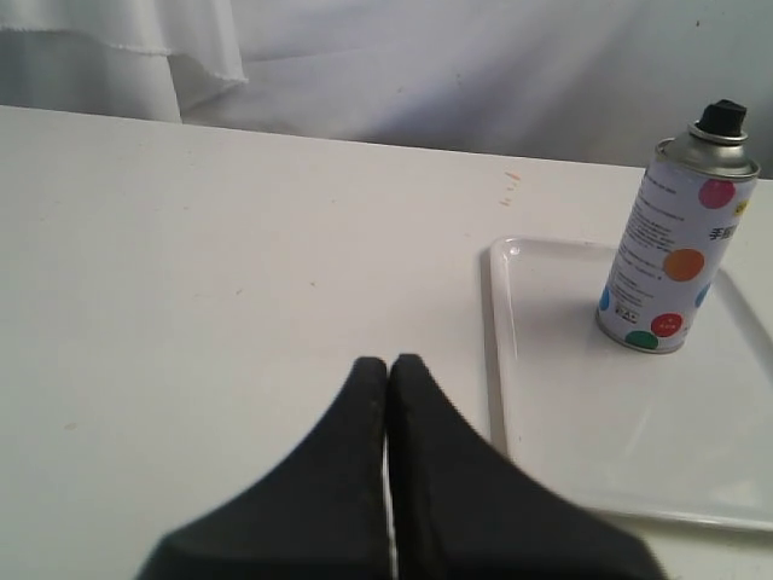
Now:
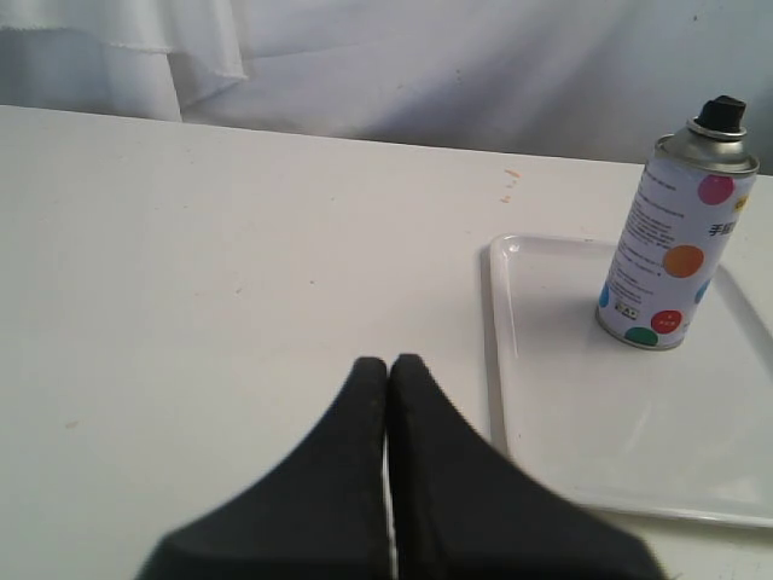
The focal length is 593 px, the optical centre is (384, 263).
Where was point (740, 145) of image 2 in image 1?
[741, 149]
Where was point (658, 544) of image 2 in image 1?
[659, 546]
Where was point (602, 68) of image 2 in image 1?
[602, 72]
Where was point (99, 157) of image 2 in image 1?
[99, 158]
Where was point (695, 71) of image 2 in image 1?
[694, 76]
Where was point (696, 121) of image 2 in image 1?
[697, 125]
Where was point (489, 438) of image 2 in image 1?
[489, 439]
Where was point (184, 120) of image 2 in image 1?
[184, 121]
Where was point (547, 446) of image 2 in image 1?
[547, 449]
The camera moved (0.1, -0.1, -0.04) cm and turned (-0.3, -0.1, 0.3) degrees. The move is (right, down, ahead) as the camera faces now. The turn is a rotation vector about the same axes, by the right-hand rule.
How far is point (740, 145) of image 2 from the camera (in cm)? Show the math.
Match in image 1: (741, 149)
Lens distortion: small
Corrected for the turn = (741, 149) rotated by (0.3, 0.1, -0.3) degrees = (742, 144)
Shift in x = 742 - 740 = 2 px, too small to triangulate
Estimated depth ≈ 33.8 cm
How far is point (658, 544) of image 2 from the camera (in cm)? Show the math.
Match in image 1: (659, 546)
Lens distortion: small
Corrected for the turn = (659, 546) rotated by (0.3, 0.1, -0.3) degrees = (661, 541)
Shift in x = 661 - 658 = 3 px, too small to triangulate
Estimated depth ≈ 28.7 cm
